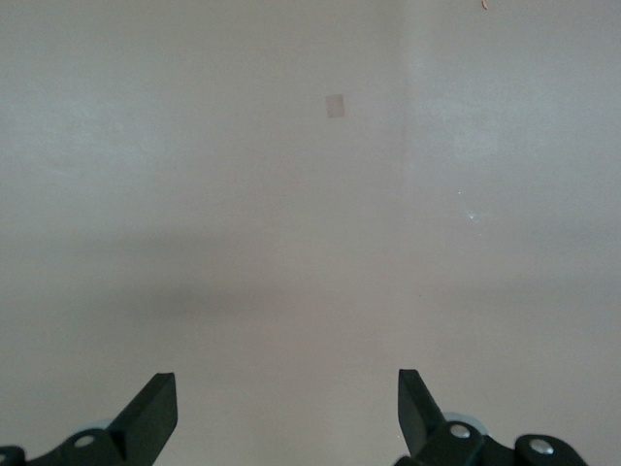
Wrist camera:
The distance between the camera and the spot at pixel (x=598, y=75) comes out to 49.8 cm.
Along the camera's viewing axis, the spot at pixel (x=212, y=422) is 58.9 cm out.
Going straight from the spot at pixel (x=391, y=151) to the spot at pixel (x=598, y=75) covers 29.1 cm.
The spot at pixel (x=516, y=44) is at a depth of 49.1 cm.
